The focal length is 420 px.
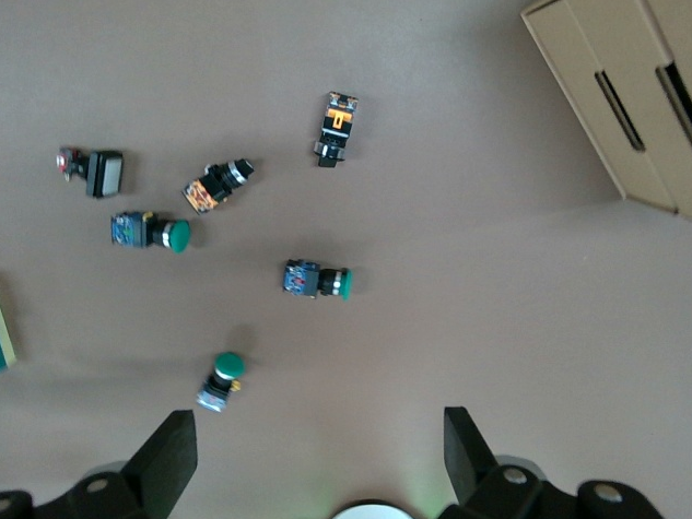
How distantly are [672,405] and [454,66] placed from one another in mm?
562

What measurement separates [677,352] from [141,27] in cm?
75.8

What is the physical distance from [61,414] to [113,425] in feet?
0.234

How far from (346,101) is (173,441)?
0.366m

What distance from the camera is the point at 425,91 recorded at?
1.469 ft

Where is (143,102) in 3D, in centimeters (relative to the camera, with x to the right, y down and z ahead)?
(-21.6, -16.8, 45.0)

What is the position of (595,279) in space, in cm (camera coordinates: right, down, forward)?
(31.2, 2.5, 52.4)

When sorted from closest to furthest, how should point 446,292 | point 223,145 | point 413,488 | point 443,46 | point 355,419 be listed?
point 443,46
point 223,145
point 446,292
point 355,419
point 413,488

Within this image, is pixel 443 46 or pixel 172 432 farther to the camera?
pixel 443 46

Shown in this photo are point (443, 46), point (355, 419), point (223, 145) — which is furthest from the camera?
point (355, 419)

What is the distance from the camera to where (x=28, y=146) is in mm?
466

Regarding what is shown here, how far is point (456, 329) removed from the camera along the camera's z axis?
54.8 cm

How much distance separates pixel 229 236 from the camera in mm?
503

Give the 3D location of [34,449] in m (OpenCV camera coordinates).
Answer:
(-0.455, 0.278, 0.613)

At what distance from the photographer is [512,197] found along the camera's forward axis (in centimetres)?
48.7

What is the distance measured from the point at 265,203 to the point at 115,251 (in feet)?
0.637

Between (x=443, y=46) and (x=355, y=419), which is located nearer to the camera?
(x=443, y=46)

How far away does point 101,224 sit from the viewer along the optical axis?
49.7 cm

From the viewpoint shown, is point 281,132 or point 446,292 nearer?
point 281,132

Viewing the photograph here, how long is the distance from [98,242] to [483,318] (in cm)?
48.4

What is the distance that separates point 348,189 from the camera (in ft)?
1.588

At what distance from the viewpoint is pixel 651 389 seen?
582 mm

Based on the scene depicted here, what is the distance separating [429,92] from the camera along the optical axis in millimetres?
448
